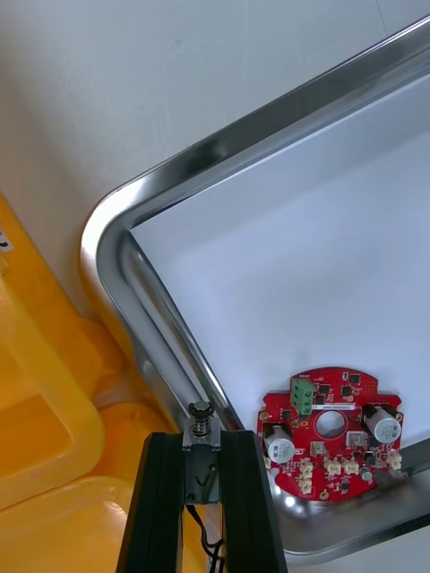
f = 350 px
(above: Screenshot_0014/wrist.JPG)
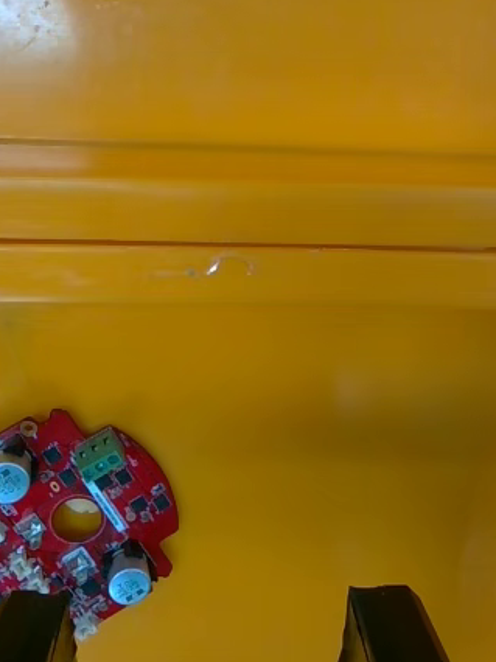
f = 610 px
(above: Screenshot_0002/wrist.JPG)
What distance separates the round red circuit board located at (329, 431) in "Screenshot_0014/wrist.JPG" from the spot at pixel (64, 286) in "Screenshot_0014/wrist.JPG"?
185mm

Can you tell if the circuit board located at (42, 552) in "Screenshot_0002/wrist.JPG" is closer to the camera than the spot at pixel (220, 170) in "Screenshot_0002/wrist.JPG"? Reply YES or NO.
NO

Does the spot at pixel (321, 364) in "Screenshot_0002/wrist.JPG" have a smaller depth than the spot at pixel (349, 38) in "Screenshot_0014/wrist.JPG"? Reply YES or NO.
NO

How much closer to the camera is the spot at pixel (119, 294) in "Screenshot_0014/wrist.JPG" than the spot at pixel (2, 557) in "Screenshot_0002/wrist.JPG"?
51mm

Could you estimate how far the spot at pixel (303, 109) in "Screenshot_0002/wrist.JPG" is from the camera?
201mm

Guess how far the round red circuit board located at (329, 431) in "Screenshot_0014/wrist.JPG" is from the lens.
220mm

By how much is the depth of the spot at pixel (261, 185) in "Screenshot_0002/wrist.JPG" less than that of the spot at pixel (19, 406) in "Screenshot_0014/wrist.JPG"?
74mm

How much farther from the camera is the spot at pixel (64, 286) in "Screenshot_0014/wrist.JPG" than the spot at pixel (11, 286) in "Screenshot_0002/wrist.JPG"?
56mm

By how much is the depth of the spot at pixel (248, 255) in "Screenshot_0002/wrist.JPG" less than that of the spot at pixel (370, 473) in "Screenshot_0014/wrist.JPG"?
69mm

